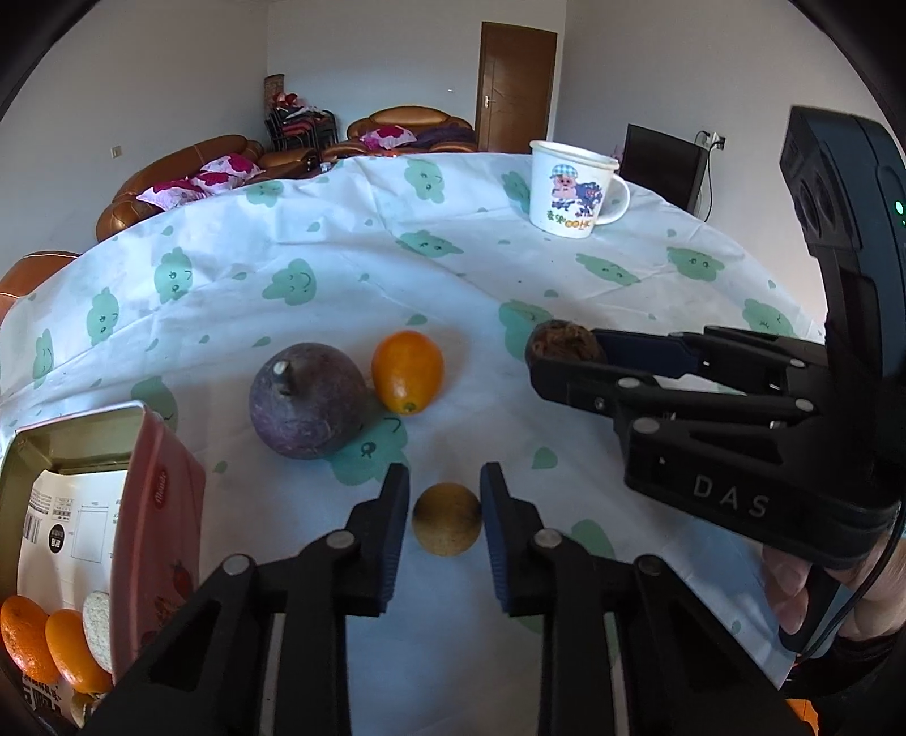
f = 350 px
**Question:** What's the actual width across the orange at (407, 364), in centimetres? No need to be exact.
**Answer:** about 3cm

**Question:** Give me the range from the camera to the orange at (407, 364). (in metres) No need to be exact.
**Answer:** about 0.15m

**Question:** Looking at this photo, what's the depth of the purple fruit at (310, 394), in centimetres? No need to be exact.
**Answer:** about 12cm

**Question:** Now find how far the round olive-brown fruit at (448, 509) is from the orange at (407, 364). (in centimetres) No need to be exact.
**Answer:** about 7cm

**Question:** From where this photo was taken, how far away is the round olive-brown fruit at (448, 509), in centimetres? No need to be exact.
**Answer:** about 11cm

